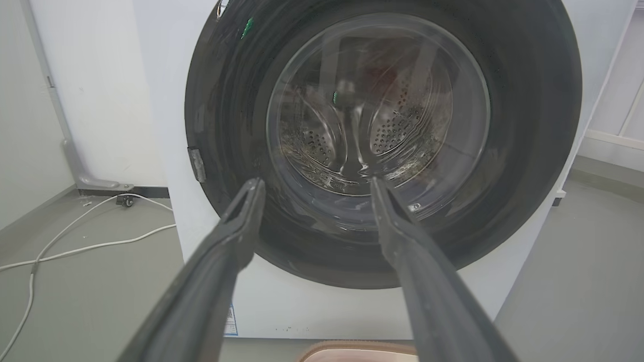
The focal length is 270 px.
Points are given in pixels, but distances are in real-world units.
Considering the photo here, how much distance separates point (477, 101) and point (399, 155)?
139 mm

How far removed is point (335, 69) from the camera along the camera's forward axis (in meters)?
0.362

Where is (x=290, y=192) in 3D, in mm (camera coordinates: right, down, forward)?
(-50, 19, 431)

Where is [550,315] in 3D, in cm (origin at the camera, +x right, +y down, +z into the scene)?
(58.8, 34.7, 69.0)

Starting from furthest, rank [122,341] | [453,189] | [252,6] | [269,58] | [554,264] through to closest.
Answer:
1. [554,264]
2. [122,341]
3. [453,189]
4. [269,58]
5. [252,6]

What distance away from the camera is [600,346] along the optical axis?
610 millimetres

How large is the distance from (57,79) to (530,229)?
4.568 ft

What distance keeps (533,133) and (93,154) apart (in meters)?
1.323

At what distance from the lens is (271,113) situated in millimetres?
375

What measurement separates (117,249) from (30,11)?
0.793 metres

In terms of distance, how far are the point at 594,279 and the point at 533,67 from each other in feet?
2.835

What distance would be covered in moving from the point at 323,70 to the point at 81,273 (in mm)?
886

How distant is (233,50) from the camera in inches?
11.82

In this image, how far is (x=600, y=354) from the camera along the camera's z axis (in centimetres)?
59.1

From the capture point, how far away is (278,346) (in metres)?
0.592

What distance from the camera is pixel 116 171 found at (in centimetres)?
105.0

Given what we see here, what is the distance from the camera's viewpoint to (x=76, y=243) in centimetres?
86.4

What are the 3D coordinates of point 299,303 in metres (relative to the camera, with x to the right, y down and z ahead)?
(-0.044, 0.235, 0.531)

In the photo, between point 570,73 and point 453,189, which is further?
point 453,189

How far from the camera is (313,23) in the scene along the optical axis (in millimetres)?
302

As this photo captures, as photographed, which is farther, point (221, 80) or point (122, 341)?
point (122, 341)

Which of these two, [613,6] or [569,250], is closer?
[613,6]

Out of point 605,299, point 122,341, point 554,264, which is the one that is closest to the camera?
point 122,341
